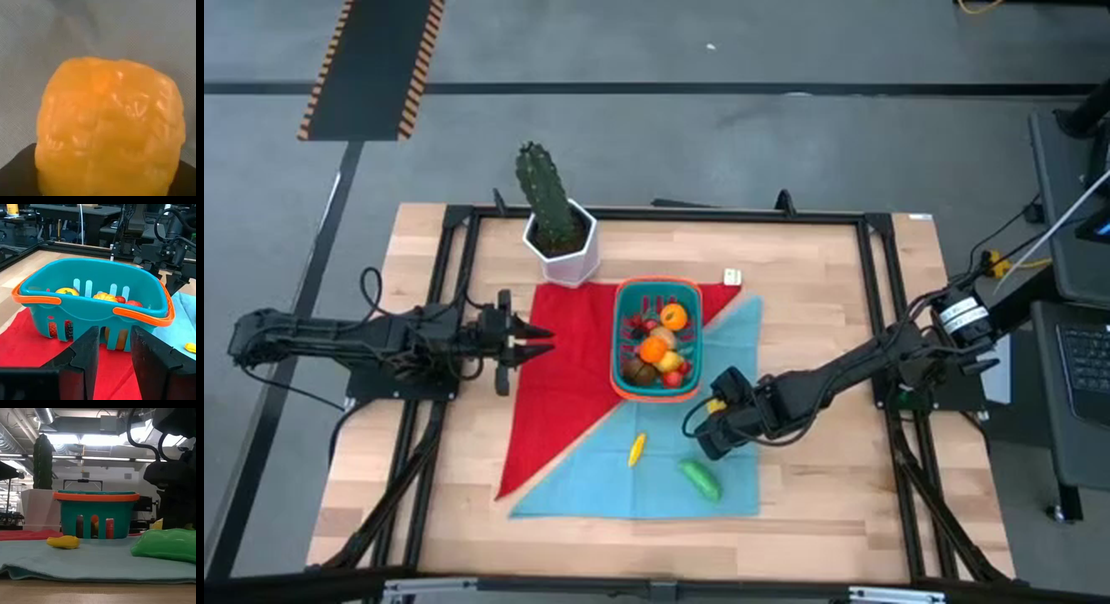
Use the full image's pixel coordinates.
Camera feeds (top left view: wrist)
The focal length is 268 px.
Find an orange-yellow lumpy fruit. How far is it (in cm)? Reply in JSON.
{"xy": [111, 141], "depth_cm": 6.8}
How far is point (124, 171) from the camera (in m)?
0.07
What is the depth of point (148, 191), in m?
0.07
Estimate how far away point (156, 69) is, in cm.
10.4
